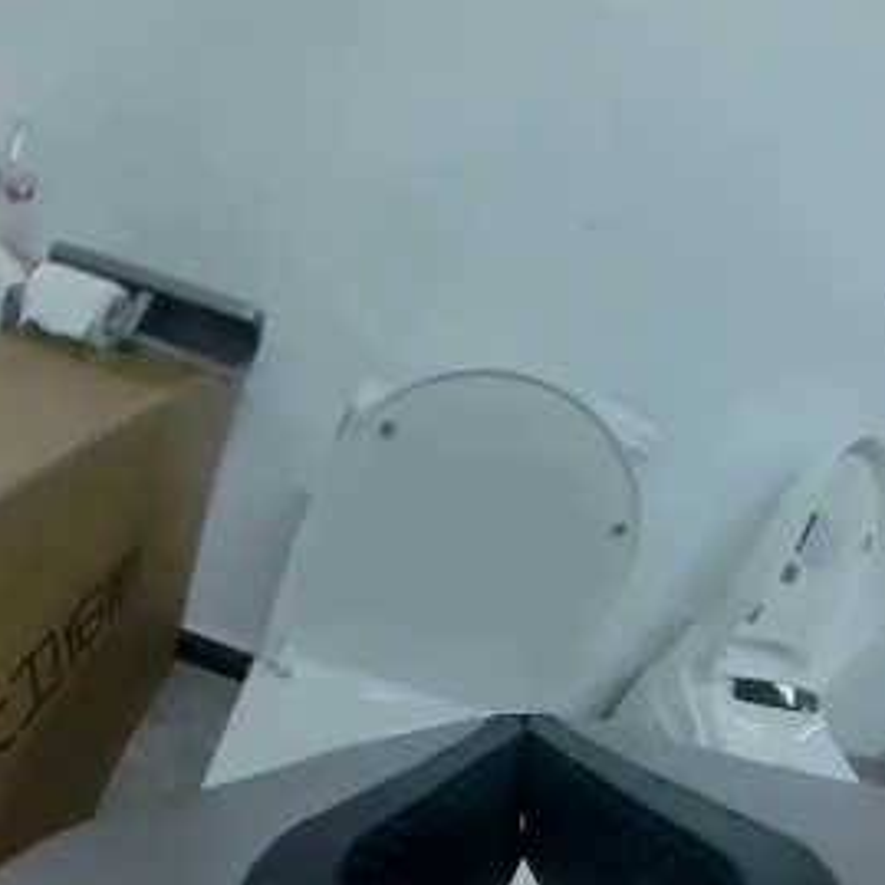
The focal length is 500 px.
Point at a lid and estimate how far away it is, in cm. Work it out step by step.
Pixel: (468, 541)
Edge pixels: (318, 487), (624, 579)
Span in the image = sqrt((624 - 318)^2 + (579 - 487)^2) = 320 px
Actual span ≈ 35.1 cm
Depth = focal length * actual span / span in the image = 500 * 35.1 / 320 = 54.8 cm
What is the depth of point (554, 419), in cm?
50.3
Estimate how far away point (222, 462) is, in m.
0.73
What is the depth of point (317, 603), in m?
0.51
